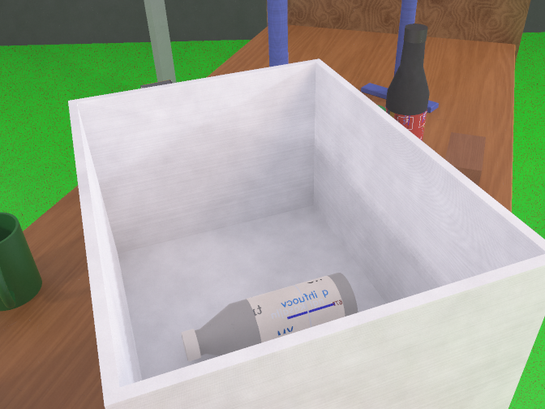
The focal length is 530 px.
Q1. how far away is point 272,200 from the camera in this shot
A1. Approximately 74.1 cm.

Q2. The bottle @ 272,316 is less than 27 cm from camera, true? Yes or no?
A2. no

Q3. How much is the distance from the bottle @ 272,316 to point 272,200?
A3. Straight line: 24.1 cm.

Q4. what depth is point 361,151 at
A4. Estimated at 58.3 cm.

